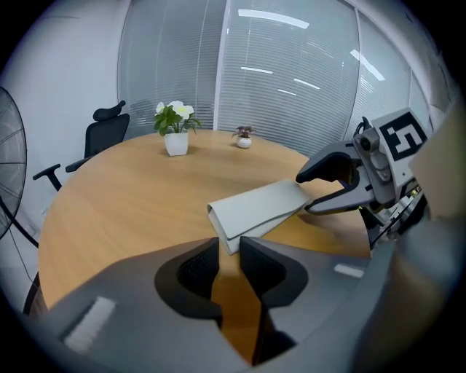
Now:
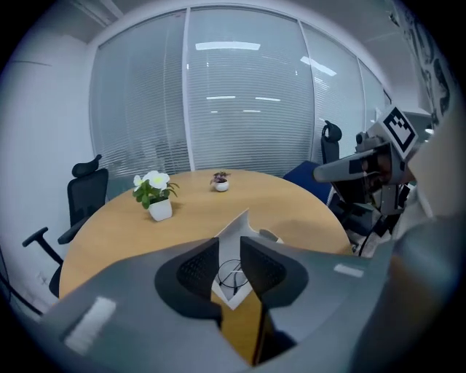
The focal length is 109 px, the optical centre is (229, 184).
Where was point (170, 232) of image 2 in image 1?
[180, 165]
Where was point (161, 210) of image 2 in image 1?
[177, 145]
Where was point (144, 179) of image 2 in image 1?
[167, 105]
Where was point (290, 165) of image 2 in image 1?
[318, 150]
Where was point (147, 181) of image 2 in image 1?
[170, 106]
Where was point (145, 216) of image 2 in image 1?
[158, 151]
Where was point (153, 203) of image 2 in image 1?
[170, 133]
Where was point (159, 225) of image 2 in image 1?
[172, 160]
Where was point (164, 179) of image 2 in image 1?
[188, 110]
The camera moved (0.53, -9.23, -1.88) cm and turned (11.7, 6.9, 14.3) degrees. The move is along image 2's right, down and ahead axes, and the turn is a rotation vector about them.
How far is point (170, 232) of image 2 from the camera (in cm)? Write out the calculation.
In image 1: (180, 165)
Lens distortion: too large to triangulate
Depth: about 26.2 cm
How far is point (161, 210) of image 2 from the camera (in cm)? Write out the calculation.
In image 1: (177, 145)
Lens distortion: too large to triangulate
Depth: about 29.2 cm
